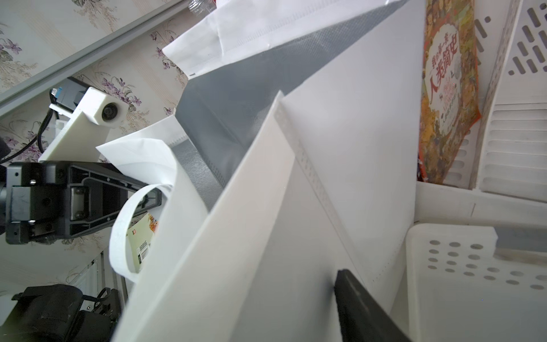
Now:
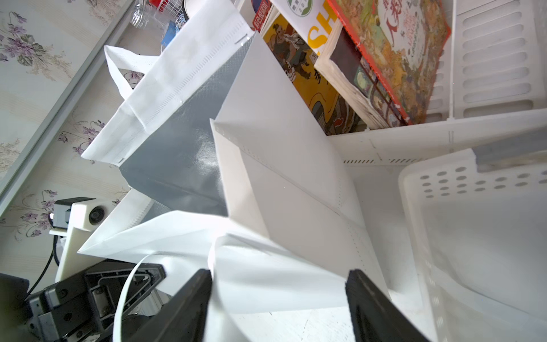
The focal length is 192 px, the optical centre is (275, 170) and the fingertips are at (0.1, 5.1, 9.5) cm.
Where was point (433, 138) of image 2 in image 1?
[452, 205]
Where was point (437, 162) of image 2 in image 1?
[453, 230]
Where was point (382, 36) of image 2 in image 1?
[424, 89]
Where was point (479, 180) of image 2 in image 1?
[493, 266]
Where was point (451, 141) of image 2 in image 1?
[470, 214]
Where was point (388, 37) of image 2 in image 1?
[428, 93]
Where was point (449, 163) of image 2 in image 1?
[466, 235]
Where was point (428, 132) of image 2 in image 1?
[449, 197]
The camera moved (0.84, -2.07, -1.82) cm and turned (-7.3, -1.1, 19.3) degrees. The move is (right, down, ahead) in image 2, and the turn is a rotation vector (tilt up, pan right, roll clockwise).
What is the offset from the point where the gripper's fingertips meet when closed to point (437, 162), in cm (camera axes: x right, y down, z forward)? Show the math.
Same point in image 1: (453, 230)
Lens distortion: small
Corrected for the turn = (453, 230) rotated by (7.3, 1.1, -19.3) degrees = (464, 143)
Parallax in x = 464 − 437 = 27 px
Pixels from centre = 464 − 275 = 189 px
Depth = (focal length × move right − pixels from centre × move ahead) ÷ parallax = (192 × 0.84 − 189 × (-1.82)) ÷ 27 = (161.28 − (-343.98)) ÷ 27 = 505.26 ÷ 27 = 18.7 cm
Right of the camera = (x − centre x) × depth ÷ focal length = (437 − 275) × 18.7 ÷ 192 = 15.8 cm
Down from the camera = (y − centre y) × depth ÷ focal length = (162 − 170) × 18.7 ÷ 192 = -0.8 cm
From the fingertips = (right, down, depth) − fingertips = (15.8, -0.8, 18.7) − (0.1, 5.1, 9.5) = (15.7, -5.9, 9.2) cm
Is that point where the fingertips would close? no
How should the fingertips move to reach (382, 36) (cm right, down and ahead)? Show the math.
Same point in image 1: (424, 89)
Lens distortion: small, but non-square pixels can throw off triangulation
Depth ≈ 21.2 cm
Right of the camera ≈ 11.9 cm
Down from the camera ≈ -13.8 cm
From the fingertips = (right, down, depth) − fingertips = (11.9, -13.8, 21.2) − (0.1, 5.1, 9.5) = (11.8, -18.9, 11.7) cm
Is that point where the fingertips would close? no
